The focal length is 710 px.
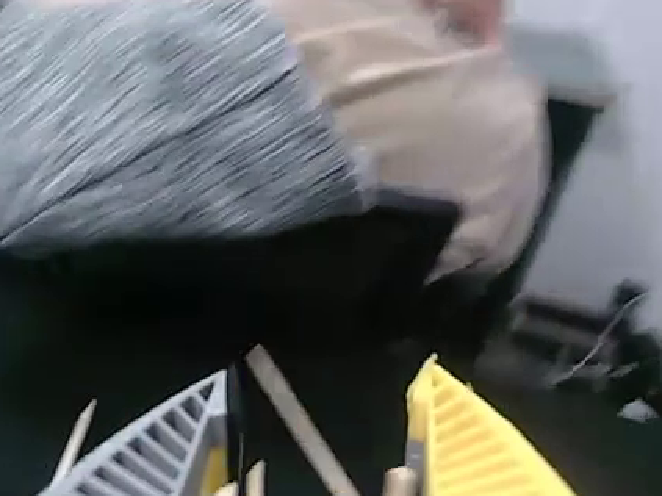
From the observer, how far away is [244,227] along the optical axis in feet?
1.395

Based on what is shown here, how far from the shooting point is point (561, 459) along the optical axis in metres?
0.522

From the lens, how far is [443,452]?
0.107 metres

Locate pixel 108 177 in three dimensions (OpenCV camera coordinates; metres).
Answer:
(-0.128, -0.040, 0.401)

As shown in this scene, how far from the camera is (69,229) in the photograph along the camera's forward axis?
41.0 cm

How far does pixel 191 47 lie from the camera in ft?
1.299

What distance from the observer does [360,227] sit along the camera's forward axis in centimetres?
53.0

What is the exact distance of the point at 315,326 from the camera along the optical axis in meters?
0.577

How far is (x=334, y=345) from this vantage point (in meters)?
0.582

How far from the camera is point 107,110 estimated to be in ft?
1.314
